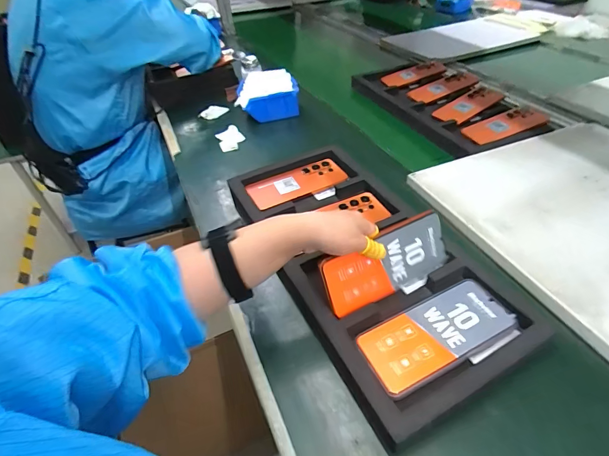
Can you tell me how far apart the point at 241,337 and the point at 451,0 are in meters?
1.778

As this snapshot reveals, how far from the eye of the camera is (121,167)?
1.021 meters

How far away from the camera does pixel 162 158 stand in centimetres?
105.7

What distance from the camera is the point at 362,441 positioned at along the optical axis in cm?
34.5

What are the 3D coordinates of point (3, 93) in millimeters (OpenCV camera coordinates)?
(-872, -392, 1125)

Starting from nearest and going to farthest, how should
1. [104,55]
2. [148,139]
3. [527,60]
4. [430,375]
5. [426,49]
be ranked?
[430,375] → [104,55] → [148,139] → [527,60] → [426,49]

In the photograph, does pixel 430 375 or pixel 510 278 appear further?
pixel 510 278

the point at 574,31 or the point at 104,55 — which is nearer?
the point at 104,55

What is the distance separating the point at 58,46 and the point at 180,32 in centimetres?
25.8

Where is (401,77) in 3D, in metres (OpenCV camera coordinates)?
(0.274, -0.421, 0.999)

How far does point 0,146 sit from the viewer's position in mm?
1285

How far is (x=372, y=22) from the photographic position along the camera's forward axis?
1.866 m

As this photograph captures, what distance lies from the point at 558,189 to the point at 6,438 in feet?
2.246

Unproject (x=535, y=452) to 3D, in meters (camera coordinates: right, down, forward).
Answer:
(0.210, 0.204, 0.316)

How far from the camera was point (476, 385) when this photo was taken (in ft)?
1.110

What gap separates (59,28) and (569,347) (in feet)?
3.575

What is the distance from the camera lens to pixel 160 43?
855mm

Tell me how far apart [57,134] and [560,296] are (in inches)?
42.88

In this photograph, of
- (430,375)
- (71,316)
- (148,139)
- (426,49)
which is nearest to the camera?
(71,316)

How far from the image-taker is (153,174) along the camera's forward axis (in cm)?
105.4

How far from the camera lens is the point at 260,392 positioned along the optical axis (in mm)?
402

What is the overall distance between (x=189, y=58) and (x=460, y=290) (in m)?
0.824

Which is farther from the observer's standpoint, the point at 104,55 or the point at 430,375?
the point at 104,55
